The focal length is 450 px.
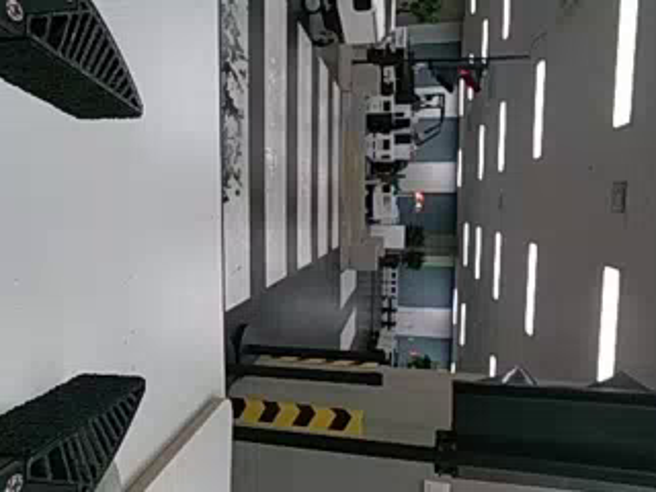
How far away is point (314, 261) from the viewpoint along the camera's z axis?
4.912 m

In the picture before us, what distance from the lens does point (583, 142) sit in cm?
451.9

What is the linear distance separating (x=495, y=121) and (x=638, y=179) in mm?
5868

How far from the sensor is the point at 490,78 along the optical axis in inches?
367.02

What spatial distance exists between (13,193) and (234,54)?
2.513 meters

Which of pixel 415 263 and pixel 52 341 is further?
pixel 415 263

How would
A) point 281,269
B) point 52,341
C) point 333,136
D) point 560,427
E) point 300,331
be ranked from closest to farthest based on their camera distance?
point 52,341
point 560,427
point 281,269
point 300,331
point 333,136

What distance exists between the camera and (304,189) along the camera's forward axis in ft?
14.140

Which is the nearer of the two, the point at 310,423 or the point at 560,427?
the point at 560,427

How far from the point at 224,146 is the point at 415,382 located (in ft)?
5.954

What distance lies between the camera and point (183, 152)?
508 millimetres

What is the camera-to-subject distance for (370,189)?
9.223 m

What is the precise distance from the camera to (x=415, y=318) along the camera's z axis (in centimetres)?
1236.4

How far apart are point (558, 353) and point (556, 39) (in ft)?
11.978

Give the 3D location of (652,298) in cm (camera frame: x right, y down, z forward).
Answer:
(226.1, 36.5, 318.8)

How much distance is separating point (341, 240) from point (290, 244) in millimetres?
2941

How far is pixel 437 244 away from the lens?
1213.2cm

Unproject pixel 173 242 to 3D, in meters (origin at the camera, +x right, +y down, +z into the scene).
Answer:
(-0.173, -0.003, 0.489)

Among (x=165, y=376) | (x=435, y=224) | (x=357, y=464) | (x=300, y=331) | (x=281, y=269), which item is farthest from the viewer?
(x=435, y=224)

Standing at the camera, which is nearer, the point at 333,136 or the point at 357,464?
the point at 357,464

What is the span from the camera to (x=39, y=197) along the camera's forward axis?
12.11 inches

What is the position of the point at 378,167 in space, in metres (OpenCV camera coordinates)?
(1.092, -1.748, 9.915)

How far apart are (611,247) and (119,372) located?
14.036 ft
